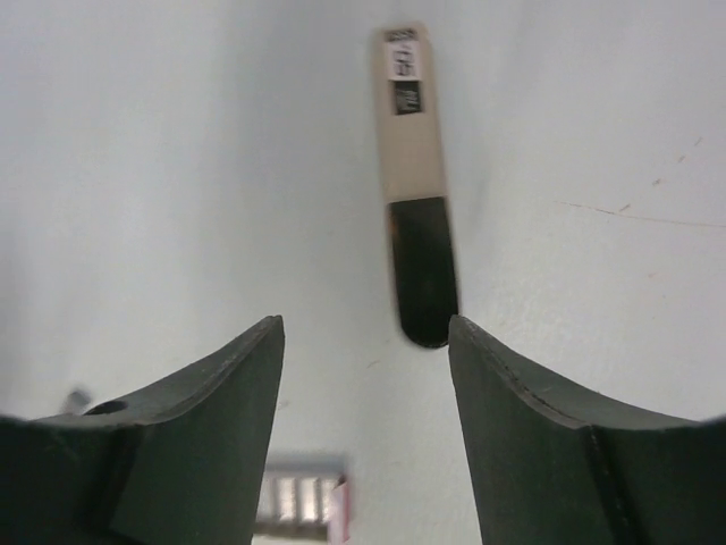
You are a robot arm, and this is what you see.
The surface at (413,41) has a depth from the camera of 20.3 cm.
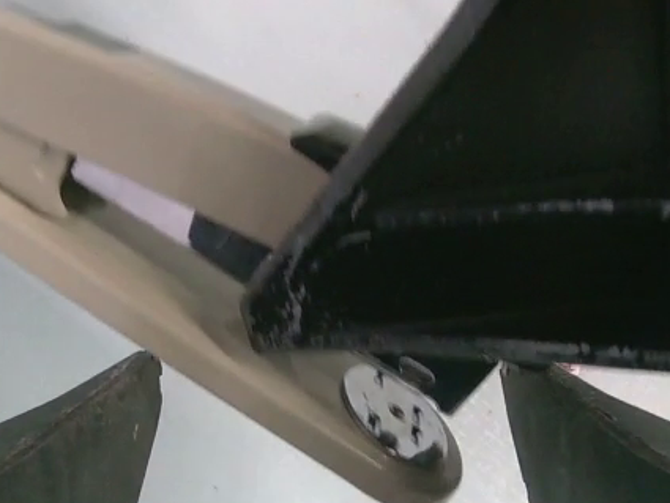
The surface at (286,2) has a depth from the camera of 27.3 cm.
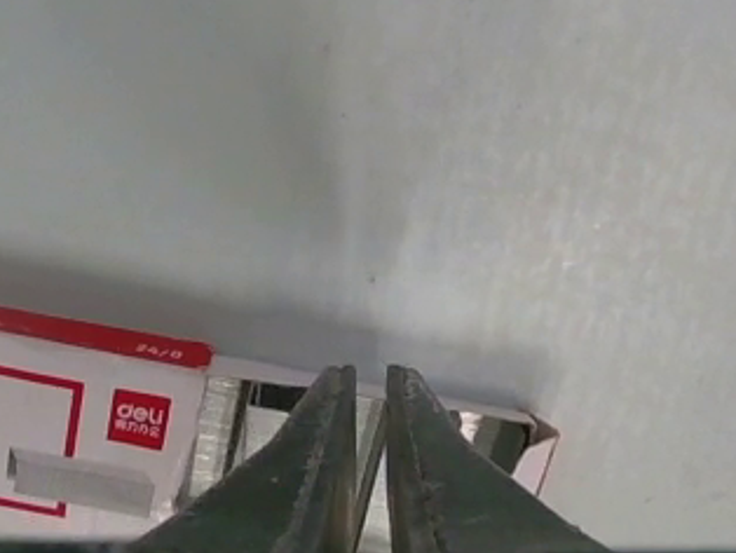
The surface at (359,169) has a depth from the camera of 16.0 cm.
